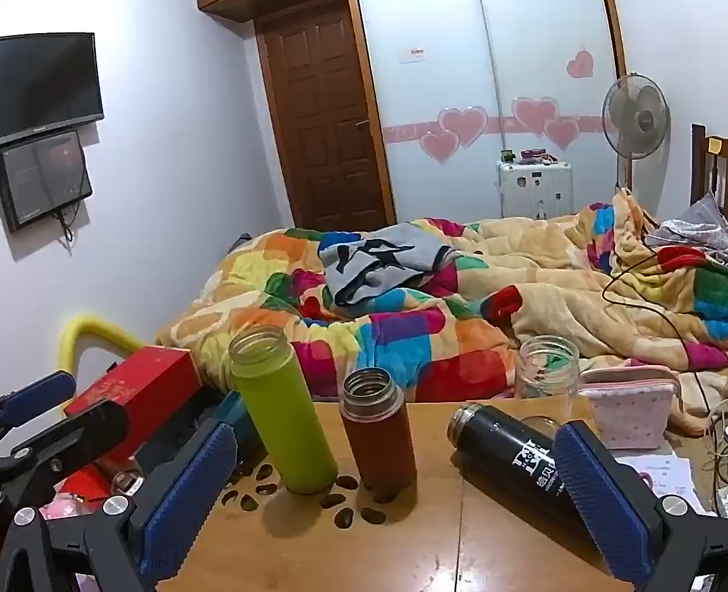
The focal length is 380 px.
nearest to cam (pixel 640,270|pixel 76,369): Pixel 640,270
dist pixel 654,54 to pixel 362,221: 2.4 metres
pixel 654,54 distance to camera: 1.2 metres
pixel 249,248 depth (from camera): 1.3 metres
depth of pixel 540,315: 0.7 metres
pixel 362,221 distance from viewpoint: 3.0 metres
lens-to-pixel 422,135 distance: 2.1 metres
